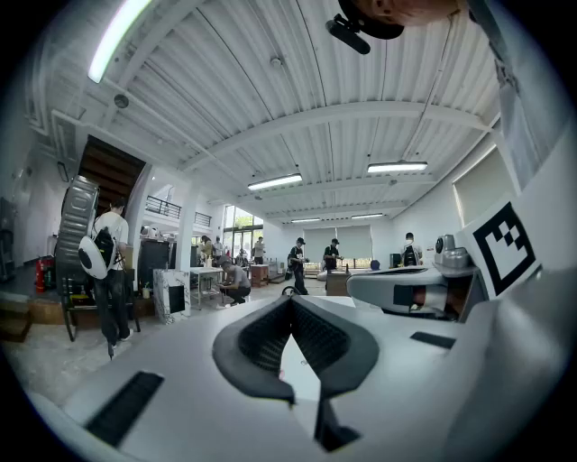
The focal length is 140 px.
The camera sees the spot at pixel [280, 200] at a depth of 4.33 meters.
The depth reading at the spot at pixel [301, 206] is 4.78 meters.
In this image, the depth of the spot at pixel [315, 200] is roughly 4.30 meters.
